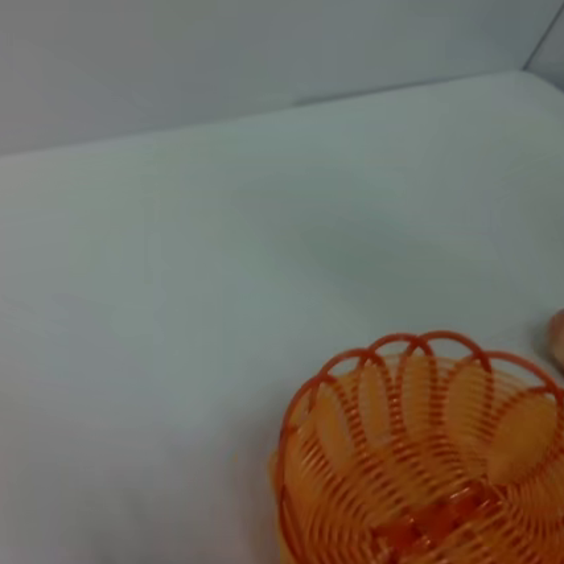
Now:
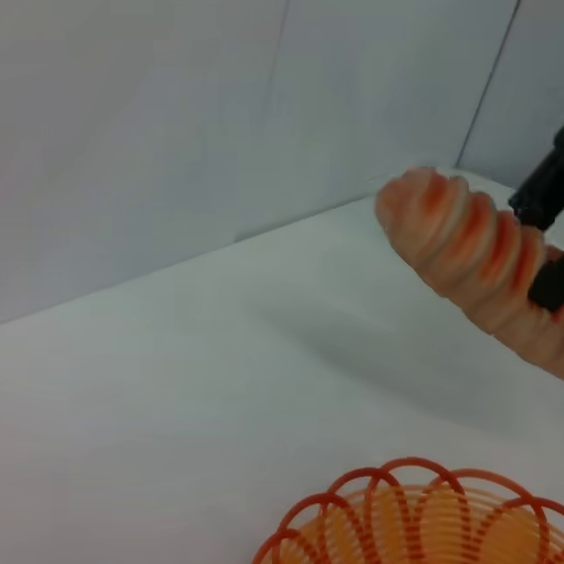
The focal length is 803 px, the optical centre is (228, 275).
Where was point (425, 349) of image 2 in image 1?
[468, 242]
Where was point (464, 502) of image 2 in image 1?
[490, 382]
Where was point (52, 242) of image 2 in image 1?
[124, 71]
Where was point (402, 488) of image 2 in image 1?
[435, 358]
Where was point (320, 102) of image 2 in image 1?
out of view
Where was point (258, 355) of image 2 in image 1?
[306, 220]
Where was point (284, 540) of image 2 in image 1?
[322, 384]
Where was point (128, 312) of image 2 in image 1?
[186, 157]
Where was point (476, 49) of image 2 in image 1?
out of view
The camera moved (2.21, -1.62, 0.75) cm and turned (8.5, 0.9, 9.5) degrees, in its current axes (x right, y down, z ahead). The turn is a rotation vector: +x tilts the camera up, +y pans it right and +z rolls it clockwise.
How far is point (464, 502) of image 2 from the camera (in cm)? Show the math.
In image 1: (490, 382)
Lens distortion: small
Without the rotation = (490, 382) rotated by (-8.5, -0.9, -9.5) degrees = (507, 460)
Parallax in x = 507 − 464 = 43 px
Pixels from centre = 507 − 228 = 279 px
Depth = (focal length × move right − pixels from centre × move ahead) / parallax = (803 × 2.21 − 279 × 0.75) / 43 = (1774.63 − 209.25) / 43 = 1565.38 / 43 = 36.4 cm
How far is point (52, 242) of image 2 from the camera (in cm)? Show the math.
In image 1: (124, 71)
Lens distortion: small
Without the rotation = (124, 71) rotated by (-8.5, -0.9, -9.5) degrees = (92, 214)
Parallax in x = 92 − 52 = 40 px
Pixels from centre = 92 − 228 = -136 px
Depth = (focal length × move right − pixels from centre × move ahead) / parallax = (803 × 2.21 − (-136) × 0.75) / 40 = (1774.63 − (-102)) / 40 = 1876.63 / 40 = 46.9 cm
